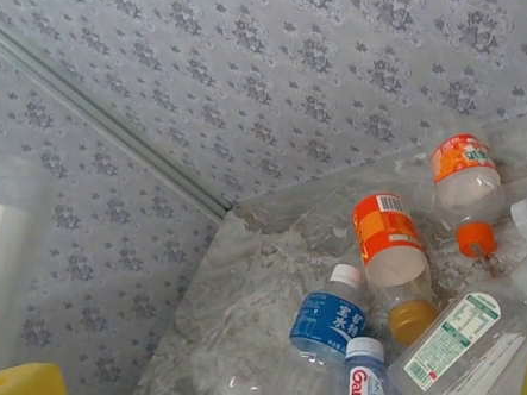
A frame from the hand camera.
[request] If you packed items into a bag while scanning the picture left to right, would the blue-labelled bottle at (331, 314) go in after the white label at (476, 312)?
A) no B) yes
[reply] A
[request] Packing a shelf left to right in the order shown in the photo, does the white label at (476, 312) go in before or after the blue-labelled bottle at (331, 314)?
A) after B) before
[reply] A
